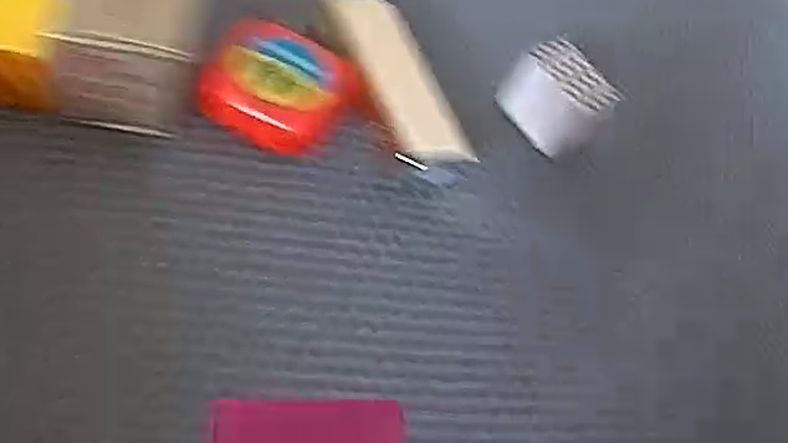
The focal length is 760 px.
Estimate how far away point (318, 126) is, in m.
0.255
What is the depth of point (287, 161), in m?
0.262
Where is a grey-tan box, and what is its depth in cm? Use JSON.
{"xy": [129, 41], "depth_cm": 21.4}
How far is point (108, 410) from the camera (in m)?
0.206
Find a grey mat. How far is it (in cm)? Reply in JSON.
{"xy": [630, 321], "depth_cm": 27.2}
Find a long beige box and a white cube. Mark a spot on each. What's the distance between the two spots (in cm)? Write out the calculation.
Long beige box: at (400, 85), depth ≈ 26.6 cm
White cube: at (558, 93), depth ≈ 27.7 cm
Gap in the image plane ≈ 6.4 cm
Depth gap = 27.7 - 26.6 = 1.1 cm
Total distance = √(gap in the image plane² + depth gap²) = √(6.4² + 1.1²) = 6.5 cm
